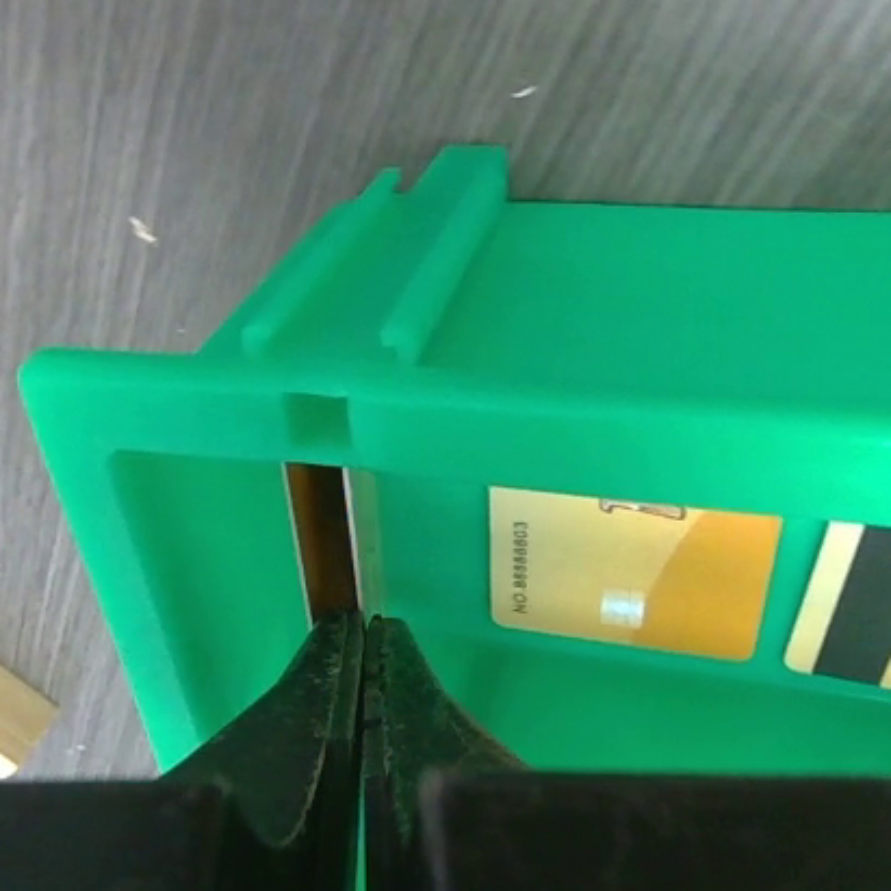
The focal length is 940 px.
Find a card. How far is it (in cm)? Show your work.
Location: (614, 569)
Edges: (491, 556), (766, 590)
Apparent size = √((766 - 491)² + (590 - 556)²) = 277 px
Real size ≈ 5.3 cm
Depth = focal length × real size / apparent size = 940 × 5.3 / 277 = 18.0 cm
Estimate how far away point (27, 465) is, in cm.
22.7
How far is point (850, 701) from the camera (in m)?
0.19
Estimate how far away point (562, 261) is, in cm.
13.1
